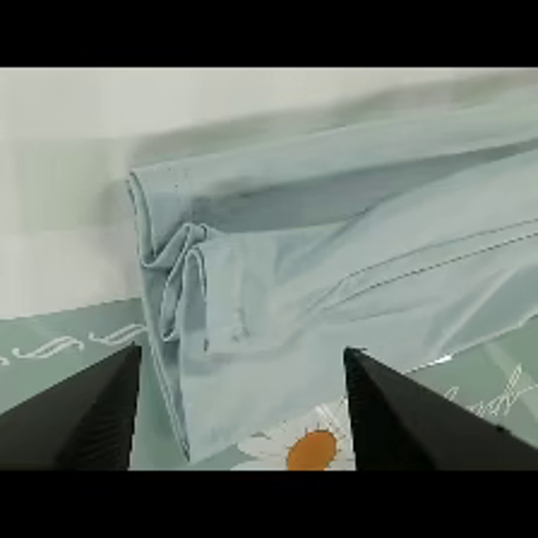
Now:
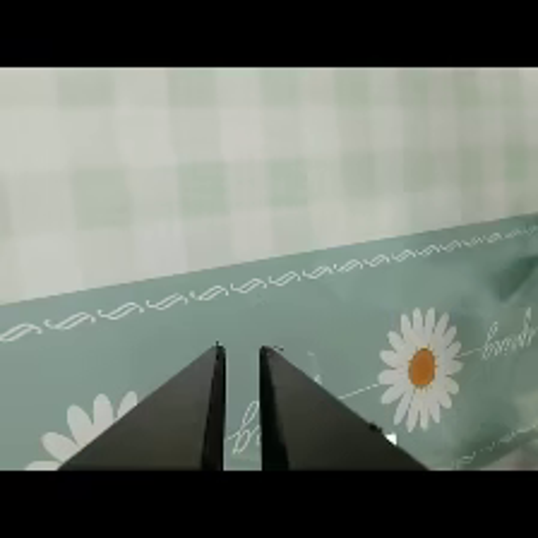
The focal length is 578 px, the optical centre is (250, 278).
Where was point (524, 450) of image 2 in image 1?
out of view
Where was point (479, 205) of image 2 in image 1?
out of view
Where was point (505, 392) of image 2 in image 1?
out of view
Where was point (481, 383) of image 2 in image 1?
out of view
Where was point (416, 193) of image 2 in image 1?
out of view
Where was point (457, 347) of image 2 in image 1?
out of view
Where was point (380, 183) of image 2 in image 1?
out of view
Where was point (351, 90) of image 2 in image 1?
out of view
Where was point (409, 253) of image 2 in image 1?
out of view
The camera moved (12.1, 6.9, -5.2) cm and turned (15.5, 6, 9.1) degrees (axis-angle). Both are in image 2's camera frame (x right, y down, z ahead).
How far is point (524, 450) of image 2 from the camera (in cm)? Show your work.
Same point in image 1: out of view, so can't triangulate
Depth ≈ 64.9 cm
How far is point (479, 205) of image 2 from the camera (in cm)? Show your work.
Same point in image 1: out of view, so can't triangulate
Depth ≈ 58.6 cm
